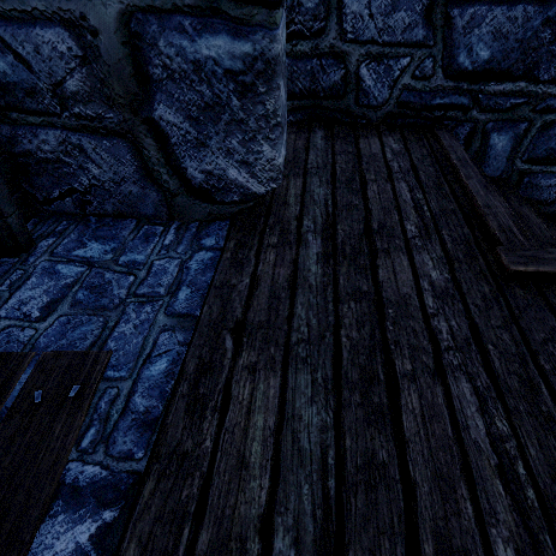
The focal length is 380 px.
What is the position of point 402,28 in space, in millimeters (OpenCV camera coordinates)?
(932, -1850, 2772)

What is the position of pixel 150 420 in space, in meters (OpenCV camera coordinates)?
(-0.40, 0.46, 1.28)

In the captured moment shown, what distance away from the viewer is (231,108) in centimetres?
173

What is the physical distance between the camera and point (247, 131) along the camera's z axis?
1.80 metres

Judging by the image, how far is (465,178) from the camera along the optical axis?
239 centimetres

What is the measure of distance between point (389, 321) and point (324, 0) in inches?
97.4

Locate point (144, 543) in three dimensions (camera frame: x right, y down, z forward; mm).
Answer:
(-332, 671, 1005)

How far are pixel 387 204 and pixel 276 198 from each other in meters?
0.66

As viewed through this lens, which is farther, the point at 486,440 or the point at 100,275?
the point at 100,275

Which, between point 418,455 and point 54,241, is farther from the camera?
point 54,241

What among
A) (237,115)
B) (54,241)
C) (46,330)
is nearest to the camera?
(46,330)

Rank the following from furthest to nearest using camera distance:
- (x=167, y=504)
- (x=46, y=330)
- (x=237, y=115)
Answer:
1. (x=237, y=115)
2. (x=46, y=330)
3. (x=167, y=504)

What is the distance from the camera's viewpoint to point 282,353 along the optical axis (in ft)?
4.74

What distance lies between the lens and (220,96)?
1699 mm

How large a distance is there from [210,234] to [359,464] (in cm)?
136

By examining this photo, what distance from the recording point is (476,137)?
3.21 m

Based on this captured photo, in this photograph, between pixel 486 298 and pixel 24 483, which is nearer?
pixel 24 483

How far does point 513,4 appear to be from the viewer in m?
2.59

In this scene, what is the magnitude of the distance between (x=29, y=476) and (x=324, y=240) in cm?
147

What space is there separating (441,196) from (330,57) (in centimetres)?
150

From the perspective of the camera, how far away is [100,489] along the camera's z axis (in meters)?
1.12

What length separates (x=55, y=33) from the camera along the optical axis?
5.32 ft

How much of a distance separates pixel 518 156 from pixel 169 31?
10.1 feet
